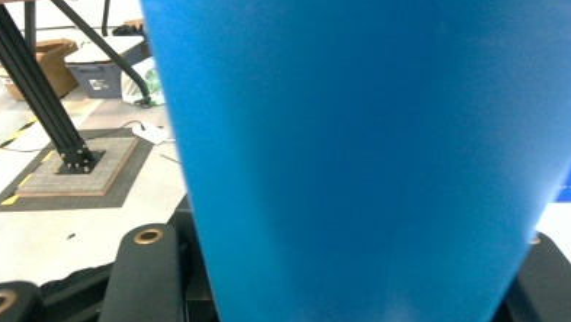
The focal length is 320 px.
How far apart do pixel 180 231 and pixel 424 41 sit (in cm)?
7.5

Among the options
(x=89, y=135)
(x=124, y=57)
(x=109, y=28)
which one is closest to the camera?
(x=89, y=135)

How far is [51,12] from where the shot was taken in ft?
9.80

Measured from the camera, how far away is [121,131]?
173.4 centimetres

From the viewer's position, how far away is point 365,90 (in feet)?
0.12

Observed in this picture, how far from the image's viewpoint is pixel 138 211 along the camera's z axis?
1.26 metres

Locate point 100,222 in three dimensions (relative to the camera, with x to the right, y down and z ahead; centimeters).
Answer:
(-72.4, 24.2, 123.2)

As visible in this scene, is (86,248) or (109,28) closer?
(86,248)

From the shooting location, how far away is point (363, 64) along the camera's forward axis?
1.43 inches

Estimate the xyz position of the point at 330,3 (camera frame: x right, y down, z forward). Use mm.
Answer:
(5, -16, 33)

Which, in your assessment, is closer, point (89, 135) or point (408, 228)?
point (408, 228)

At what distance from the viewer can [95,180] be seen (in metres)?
1.41

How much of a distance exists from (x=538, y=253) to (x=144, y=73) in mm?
2126

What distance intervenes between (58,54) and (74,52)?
4.69 inches

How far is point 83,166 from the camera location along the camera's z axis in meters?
1.48

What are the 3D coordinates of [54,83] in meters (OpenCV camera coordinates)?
(-1.549, -0.522, 2.101)

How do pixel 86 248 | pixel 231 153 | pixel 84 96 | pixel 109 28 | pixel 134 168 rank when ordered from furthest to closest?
pixel 109 28, pixel 84 96, pixel 134 168, pixel 86 248, pixel 231 153

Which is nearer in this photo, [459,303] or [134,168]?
[459,303]

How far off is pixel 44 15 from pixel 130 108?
199.1cm

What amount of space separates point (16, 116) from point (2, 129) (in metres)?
0.16

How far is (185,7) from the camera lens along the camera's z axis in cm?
3.4

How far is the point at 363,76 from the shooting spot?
0.04 m

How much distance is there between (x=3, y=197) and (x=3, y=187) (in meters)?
0.08
